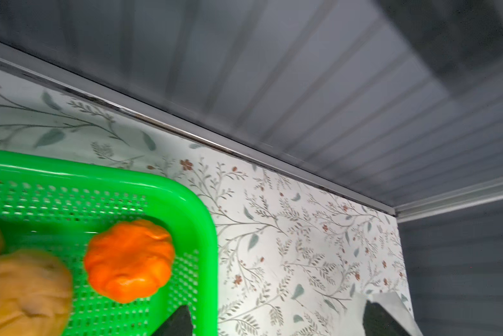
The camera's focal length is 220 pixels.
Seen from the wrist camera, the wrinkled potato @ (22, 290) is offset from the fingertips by 19.5 cm left.
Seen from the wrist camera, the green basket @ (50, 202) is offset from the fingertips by 20.4 cm left.
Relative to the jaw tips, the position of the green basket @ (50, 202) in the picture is higher.
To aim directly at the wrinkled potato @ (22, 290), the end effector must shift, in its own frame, down.
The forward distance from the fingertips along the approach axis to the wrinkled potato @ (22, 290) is 5.8 cm.
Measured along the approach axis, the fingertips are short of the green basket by 11.2 cm.
